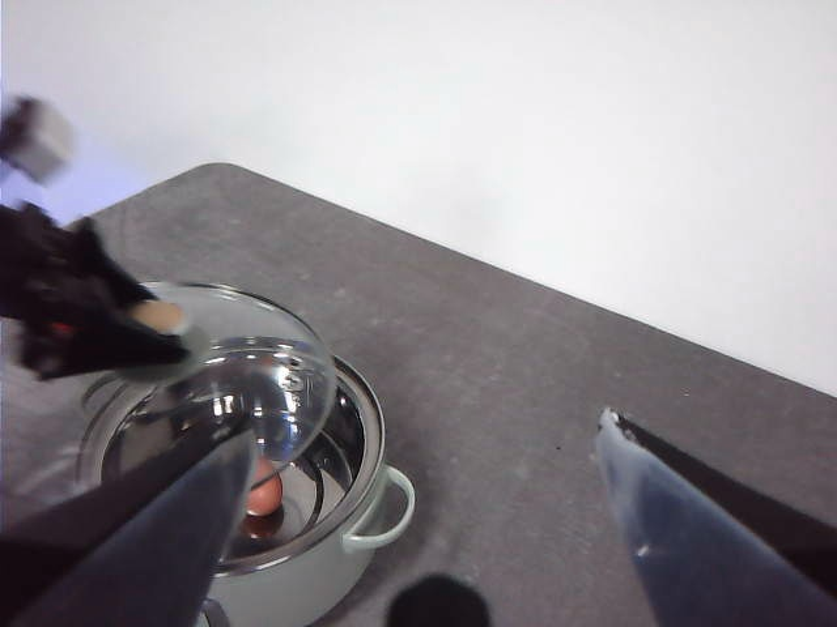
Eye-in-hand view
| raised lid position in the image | (254, 372) |
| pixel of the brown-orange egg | (264, 489) |
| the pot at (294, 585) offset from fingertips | Left 10 cm, down 26 cm, forward 21 cm |
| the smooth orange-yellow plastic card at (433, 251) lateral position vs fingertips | No smooth orange-yellow plastic card in this image |
